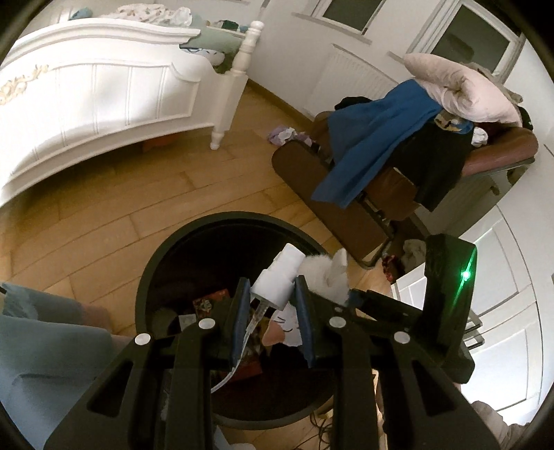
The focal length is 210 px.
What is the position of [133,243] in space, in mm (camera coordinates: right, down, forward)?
(-478, 44, 628)

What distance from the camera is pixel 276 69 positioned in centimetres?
156.1

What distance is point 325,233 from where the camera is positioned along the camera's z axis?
39.69 inches

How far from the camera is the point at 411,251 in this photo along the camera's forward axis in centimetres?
106.4

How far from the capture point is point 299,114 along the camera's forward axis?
1637mm

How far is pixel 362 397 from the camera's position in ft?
0.135

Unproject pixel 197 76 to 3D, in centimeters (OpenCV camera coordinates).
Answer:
(-29.3, -60.9, 64.3)

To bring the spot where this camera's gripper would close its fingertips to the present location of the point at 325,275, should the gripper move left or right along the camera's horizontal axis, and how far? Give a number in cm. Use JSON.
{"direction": "right", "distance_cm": 3.7}

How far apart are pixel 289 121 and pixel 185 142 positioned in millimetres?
1008

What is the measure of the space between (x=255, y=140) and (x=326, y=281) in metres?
1.283

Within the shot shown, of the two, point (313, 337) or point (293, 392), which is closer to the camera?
point (313, 337)

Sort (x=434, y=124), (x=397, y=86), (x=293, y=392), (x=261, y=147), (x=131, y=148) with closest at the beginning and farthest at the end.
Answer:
(x=293, y=392) < (x=434, y=124) < (x=397, y=86) < (x=131, y=148) < (x=261, y=147)

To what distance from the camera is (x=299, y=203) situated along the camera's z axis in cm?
105.9

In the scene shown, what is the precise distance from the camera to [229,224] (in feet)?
0.955

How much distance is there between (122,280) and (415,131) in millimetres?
1020

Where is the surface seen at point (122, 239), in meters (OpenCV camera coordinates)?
(-0.525, 0.031, 0.615)

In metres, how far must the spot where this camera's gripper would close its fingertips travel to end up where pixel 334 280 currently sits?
0.045

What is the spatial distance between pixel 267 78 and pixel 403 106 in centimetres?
165.5

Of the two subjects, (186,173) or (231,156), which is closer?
(186,173)

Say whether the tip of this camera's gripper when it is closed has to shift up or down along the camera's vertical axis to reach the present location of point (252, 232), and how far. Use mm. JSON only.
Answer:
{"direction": "up", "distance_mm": 32}

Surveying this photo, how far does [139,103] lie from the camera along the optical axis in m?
0.569

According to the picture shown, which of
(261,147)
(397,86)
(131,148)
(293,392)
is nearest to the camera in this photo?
(293,392)

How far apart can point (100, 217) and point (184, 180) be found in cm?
40.3

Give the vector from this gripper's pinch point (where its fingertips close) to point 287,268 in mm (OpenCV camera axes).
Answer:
(10, -10, 5)

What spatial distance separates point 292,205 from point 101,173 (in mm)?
930

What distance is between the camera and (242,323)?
8.6cm

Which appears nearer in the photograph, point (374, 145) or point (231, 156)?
point (374, 145)
